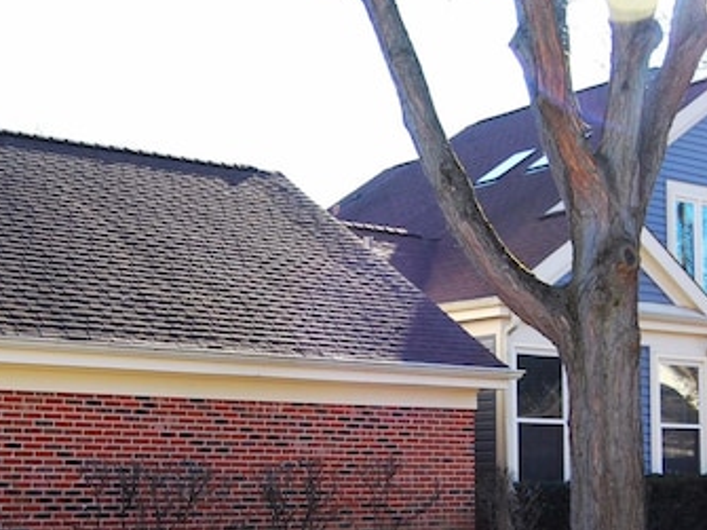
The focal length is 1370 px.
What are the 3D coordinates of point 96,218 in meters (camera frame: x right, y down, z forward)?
(-2.89, -0.52, 15.53)

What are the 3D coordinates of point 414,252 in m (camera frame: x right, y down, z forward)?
(0.91, -0.19, 20.55)

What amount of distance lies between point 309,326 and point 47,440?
3427 millimetres

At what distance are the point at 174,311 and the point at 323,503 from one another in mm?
2520

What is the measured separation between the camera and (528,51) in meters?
10.9

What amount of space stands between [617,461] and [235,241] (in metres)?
7.14

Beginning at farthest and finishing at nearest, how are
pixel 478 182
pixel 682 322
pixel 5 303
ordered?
pixel 478 182
pixel 682 322
pixel 5 303

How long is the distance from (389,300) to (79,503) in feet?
17.0

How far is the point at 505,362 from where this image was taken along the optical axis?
682 inches

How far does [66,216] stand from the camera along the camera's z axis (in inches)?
603

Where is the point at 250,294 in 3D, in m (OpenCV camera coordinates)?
(-1.14, 0.33, 15.14)

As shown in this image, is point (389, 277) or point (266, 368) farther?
point (389, 277)

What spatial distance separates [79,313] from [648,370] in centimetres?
878

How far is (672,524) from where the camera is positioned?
54.8 ft

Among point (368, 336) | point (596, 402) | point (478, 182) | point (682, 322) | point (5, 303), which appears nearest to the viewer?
point (596, 402)

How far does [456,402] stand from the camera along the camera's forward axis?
15727 mm

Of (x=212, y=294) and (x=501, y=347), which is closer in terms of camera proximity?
(x=212, y=294)

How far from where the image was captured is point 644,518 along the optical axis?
1056 centimetres

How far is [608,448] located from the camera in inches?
409

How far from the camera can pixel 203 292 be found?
14729mm

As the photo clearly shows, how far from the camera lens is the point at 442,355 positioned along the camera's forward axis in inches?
611

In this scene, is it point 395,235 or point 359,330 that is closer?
point 359,330

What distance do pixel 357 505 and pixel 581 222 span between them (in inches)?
196
